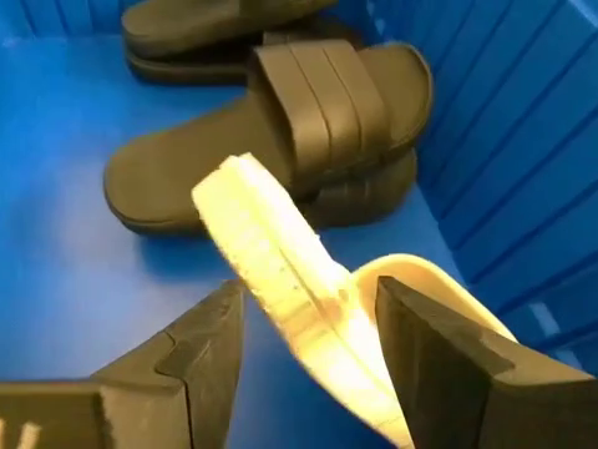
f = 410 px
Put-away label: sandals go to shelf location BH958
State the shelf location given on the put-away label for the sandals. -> The sandals go to shelf location BH958.
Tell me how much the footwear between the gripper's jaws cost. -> The photo can't show what that footwear cost.
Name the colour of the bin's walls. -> Bright blue
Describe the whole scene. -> A dark two-jawed gripper reaches into a blue plastic bin, with a pale yellow slide sandal between its jaws. Several dark slide sandals lie stacked and scattered behind it on the bin's floor.
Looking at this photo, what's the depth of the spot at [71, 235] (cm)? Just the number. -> 31.6
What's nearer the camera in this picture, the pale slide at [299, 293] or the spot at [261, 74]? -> pale slide at [299, 293]
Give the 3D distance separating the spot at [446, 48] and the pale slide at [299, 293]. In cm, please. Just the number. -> 28.4
